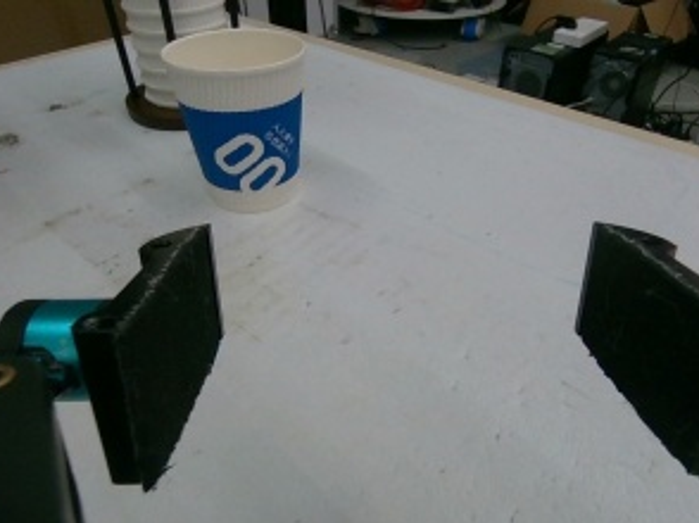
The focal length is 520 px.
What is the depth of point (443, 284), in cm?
27.5
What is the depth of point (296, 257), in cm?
29.1
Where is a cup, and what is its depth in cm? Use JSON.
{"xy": [255, 77], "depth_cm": 26.6}
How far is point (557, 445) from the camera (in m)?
0.20
